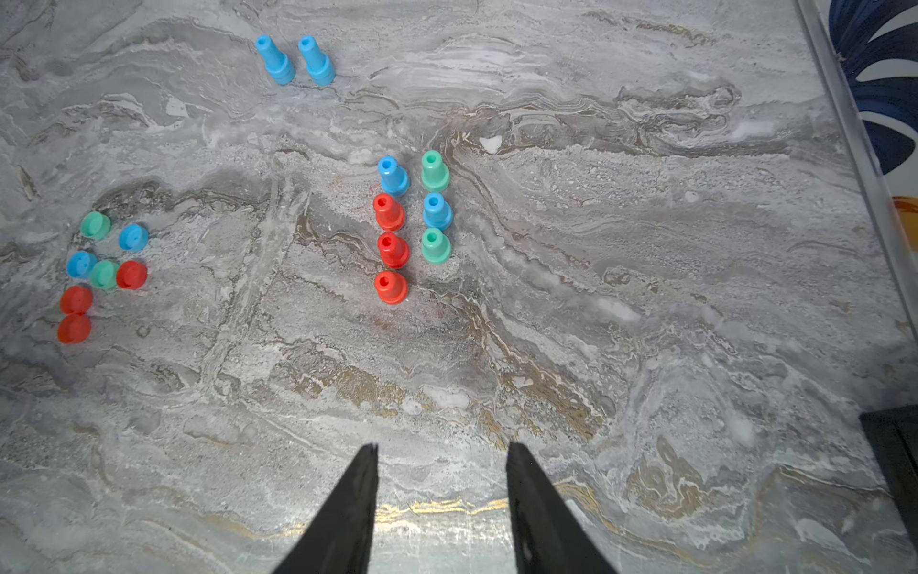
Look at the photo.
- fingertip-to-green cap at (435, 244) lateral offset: left 10 mm
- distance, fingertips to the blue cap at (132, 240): 400 mm
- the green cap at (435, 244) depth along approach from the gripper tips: 179 mm
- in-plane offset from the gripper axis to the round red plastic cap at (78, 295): left 365 mm / down 67 mm
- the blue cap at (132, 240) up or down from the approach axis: down
